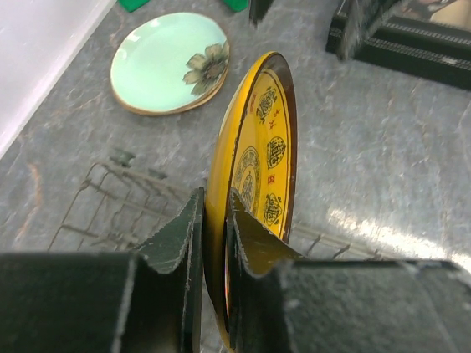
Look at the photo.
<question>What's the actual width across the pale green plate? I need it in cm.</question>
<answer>~19.5 centimetres</answer>
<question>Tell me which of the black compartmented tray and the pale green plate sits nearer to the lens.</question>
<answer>the black compartmented tray</answer>
